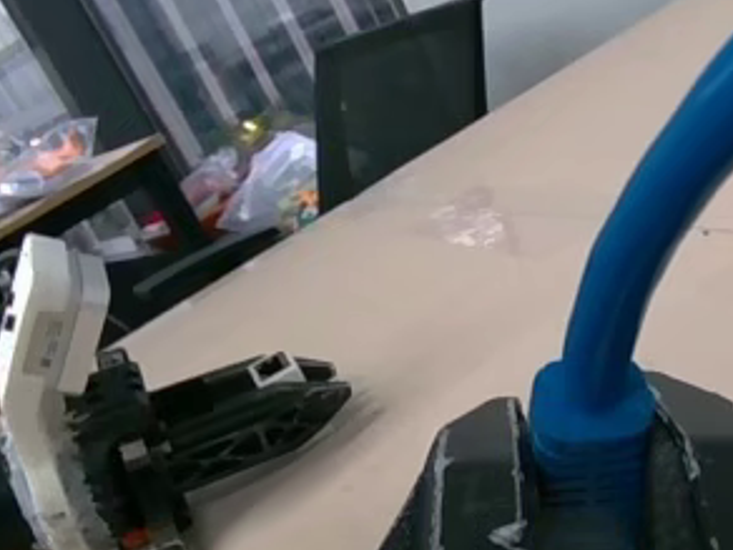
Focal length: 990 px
In this picture, how far from the camera is the spot at pixel (202, 541)? Approximately 35.6 centimetres.
Need depth of the spot at pixel (679, 227) from the camera. Around 6.5 centimetres.
From this vantage point, how far off is the spot at pixel (310, 370)? Looks like 38.0 centimetres.
